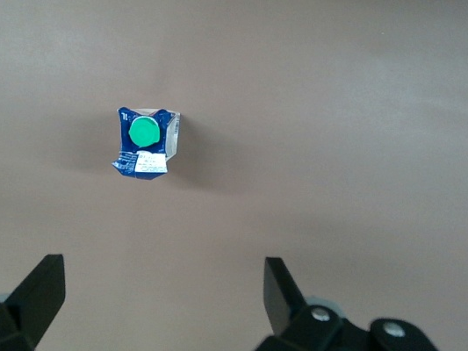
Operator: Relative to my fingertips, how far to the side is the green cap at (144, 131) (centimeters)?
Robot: left 3.8 cm
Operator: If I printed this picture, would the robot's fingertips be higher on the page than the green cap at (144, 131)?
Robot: no
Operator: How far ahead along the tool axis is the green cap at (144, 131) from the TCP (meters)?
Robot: 0.220 m
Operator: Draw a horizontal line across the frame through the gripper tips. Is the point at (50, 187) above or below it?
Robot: above
